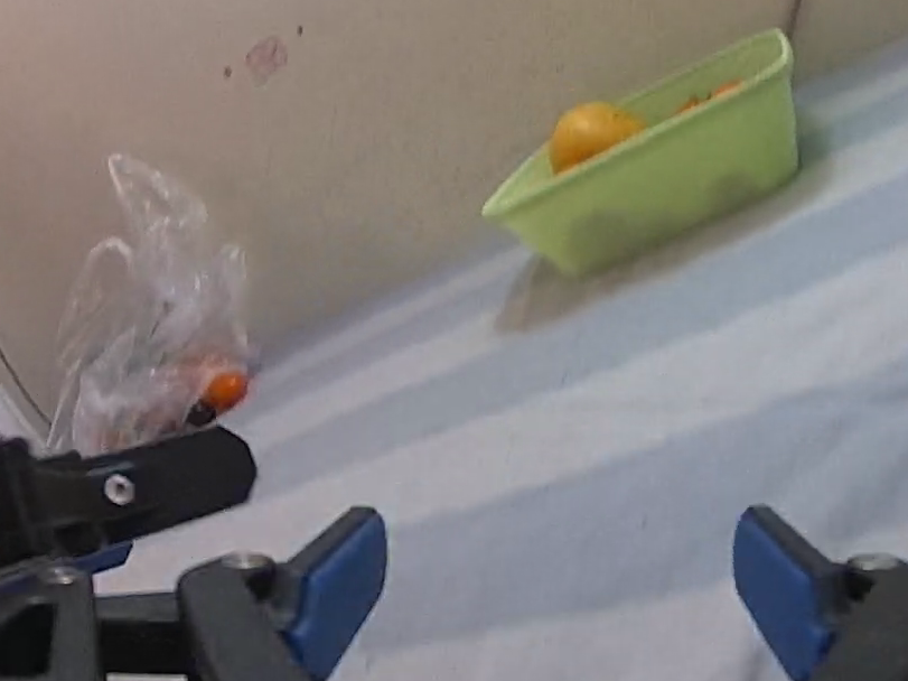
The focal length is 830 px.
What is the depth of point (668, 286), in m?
0.359
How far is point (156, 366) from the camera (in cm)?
64.0
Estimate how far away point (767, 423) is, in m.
0.238
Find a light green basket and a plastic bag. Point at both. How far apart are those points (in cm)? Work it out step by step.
Light green basket: at (695, 165), depth: about 37.5 cm
Plastic bag: at (155, 317), depth: about 65.3 cm
Gap in the image plane: about 41.3 cm
Depth gap = 65.3 - 37.5 = 27.8 cm
Total distance = sqrt(gap in the image plane^2 + depth gap^2) = sqrt(41.3^2 + 27.8^2) = 49.8 cm
